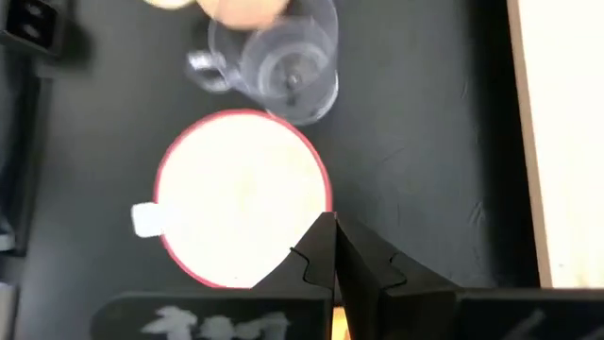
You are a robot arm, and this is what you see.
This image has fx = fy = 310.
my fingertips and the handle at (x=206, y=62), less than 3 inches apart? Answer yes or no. no
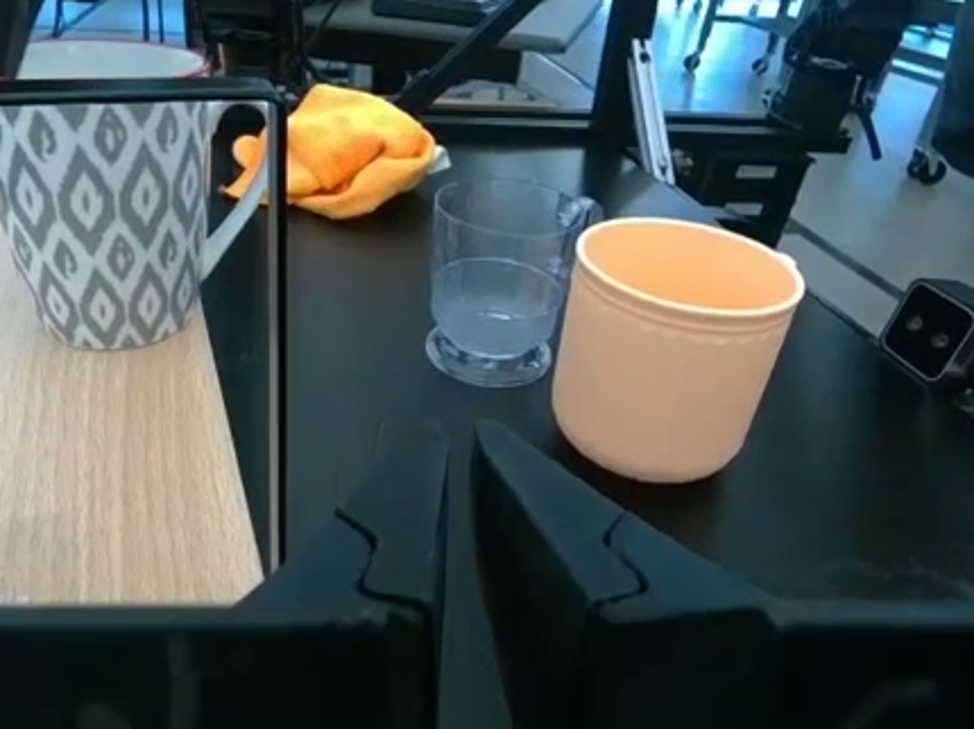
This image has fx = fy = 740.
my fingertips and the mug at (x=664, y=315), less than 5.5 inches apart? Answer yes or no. no
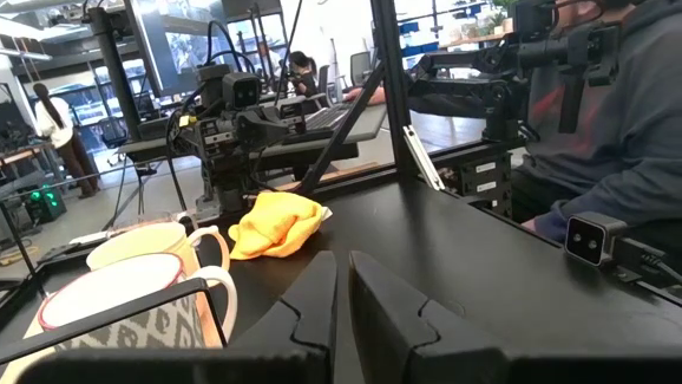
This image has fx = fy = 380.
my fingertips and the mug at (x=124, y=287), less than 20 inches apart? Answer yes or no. yes
